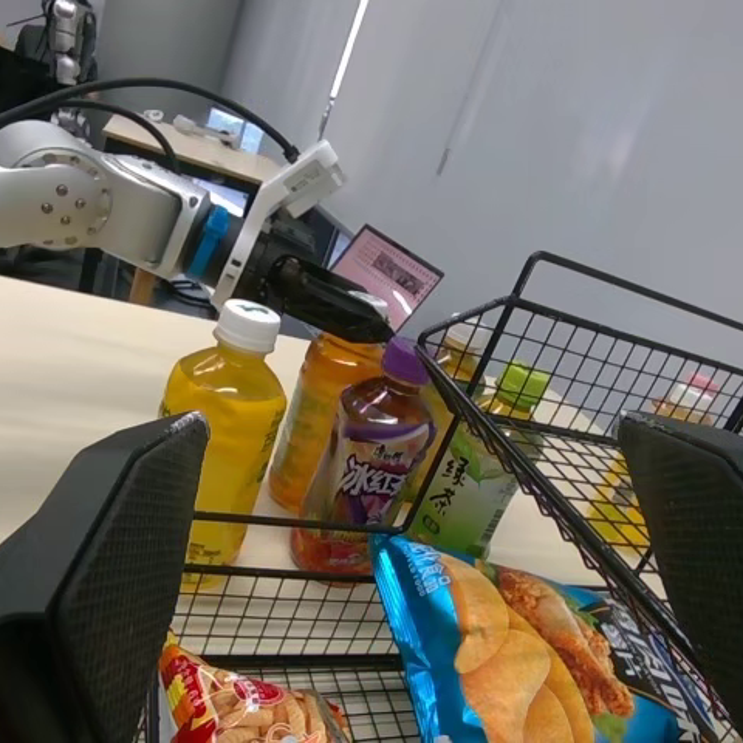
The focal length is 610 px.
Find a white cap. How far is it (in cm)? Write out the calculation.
Pixel: (248, 325)
Edges: (220, 317), (276, 336)
Size in the image = sqrt((276 - 220)^2 + (336 - 317)^2) = 59 px
True size: about 2.8 cm
Distance = focal length * true size / size in the image = 610 * 2.8 / 59 = 28.9 cm
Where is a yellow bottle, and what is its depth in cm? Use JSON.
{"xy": [338, 362], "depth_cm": 36.7}
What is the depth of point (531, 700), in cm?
23.0
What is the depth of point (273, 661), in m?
0.299
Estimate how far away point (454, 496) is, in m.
0.387
